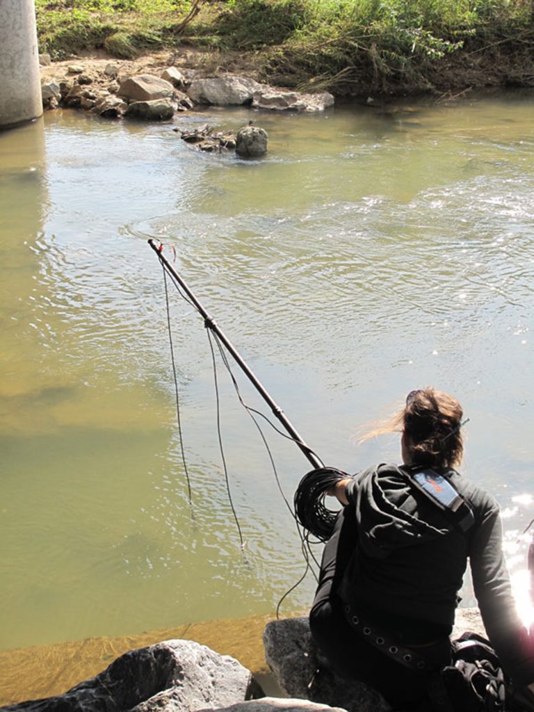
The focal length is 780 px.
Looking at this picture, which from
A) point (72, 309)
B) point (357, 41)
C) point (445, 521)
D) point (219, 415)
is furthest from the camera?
point (357, 41)

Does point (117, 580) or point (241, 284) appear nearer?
point (117, 580)

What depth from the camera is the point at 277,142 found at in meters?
12.1

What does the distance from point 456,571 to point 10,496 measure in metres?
2.79

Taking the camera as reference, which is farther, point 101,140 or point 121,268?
point 101,140

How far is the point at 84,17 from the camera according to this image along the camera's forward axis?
16562 millimetres

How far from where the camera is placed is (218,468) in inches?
178

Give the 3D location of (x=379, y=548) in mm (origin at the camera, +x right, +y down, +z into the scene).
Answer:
(316, 538, 2195)

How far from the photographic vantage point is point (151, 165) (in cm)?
1080

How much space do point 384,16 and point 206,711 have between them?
1606 cm

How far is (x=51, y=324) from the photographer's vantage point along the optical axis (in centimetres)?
621

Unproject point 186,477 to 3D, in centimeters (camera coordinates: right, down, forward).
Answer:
(-46, 69, 445)

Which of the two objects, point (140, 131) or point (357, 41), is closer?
point (140, 131)

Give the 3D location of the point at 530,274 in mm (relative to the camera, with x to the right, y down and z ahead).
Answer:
(2452, -753, 7289)

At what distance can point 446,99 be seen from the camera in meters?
15.9

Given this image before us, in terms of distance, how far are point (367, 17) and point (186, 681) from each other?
16.0m

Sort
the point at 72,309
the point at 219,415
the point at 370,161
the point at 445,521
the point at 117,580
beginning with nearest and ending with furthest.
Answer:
the point at 445,521 < the point at 117,580 < the point at 219,415 < the point at 72,309 < the point at 370,161

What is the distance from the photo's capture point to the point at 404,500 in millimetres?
2258

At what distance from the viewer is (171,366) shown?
5.62 metres

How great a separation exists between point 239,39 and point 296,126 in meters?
4.85

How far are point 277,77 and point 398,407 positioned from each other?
1396cm

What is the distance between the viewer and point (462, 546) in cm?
223

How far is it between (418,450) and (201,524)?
202 cm
